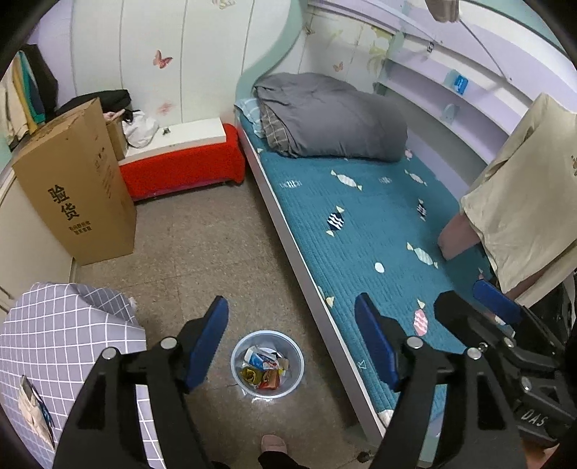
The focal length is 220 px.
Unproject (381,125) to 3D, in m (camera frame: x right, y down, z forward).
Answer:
(0.500, -0.631, 1.021)

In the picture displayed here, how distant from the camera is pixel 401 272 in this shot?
752 millimetres

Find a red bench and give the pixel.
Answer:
(184, 170)

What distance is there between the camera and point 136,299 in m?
0.910

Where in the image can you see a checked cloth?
(61, 343)

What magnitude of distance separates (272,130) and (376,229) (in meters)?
0.654

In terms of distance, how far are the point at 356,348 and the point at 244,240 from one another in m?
0.868

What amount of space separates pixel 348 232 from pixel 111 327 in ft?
2.583

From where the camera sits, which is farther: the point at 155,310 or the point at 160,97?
the point at 160,97

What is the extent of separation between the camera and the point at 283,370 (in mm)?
805

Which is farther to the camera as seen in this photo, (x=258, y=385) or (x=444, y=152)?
(x=444, y=152)

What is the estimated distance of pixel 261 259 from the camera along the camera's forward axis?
3.889ft

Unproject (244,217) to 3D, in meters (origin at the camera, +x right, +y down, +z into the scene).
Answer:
(-0.280, -0.143, 1.335)

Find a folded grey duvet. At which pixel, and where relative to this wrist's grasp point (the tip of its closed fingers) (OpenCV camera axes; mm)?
(332, 115), offset (206, -653, 820)

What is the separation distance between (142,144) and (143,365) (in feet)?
4.628

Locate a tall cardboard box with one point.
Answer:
(79,187)

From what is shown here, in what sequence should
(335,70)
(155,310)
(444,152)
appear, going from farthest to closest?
1. (335,70)
2. (444,152)
3. (155,310)

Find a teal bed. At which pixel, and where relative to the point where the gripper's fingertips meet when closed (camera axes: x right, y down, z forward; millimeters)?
(361,223), offset (286, -104, 733)

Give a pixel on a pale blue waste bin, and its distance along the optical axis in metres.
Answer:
(236,360), 0.679 metres

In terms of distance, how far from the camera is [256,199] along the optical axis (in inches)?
56.48

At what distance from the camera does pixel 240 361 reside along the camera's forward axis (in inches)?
30.21

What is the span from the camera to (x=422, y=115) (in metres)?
1.216

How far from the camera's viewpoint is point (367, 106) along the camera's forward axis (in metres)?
1.001
